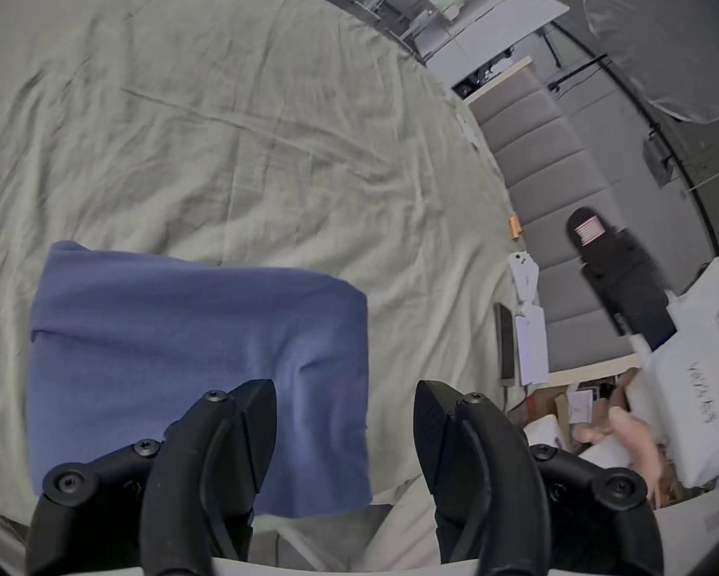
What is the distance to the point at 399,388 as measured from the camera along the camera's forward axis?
28.5 cm

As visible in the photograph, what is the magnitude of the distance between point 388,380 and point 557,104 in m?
1.087

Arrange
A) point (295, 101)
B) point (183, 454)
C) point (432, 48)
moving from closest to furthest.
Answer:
point (183, 454)
point (295, 101)
point (432, 48)

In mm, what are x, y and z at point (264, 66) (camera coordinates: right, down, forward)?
(-127, -296, 271)

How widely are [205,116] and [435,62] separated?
3.430 meters

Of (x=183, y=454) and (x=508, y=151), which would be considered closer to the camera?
(x=183, y=454)

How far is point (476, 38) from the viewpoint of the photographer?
1879 mm

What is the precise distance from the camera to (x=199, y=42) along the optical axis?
0.208 m

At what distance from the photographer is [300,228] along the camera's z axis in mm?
251

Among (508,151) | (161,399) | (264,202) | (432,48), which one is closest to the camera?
(161,399)

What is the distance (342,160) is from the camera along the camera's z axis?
31.7cm

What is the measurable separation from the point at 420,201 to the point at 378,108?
0.653 feet

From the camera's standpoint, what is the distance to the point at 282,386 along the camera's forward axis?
0.644 feet

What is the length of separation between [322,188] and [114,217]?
20.8cm

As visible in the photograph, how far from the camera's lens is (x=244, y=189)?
21.9 centimetres

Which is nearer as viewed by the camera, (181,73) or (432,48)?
(181,73)

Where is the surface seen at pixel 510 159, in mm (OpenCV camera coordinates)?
(553, -448, 816)

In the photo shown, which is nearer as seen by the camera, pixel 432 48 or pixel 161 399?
pixel 161 399

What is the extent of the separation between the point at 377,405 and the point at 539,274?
73.5cm

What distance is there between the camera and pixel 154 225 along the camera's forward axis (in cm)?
16.1

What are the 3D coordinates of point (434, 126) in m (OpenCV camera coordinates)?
(0.190, -0.393, 0.578)

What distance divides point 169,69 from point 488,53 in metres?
2.887

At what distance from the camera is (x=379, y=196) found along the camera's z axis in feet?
1.135
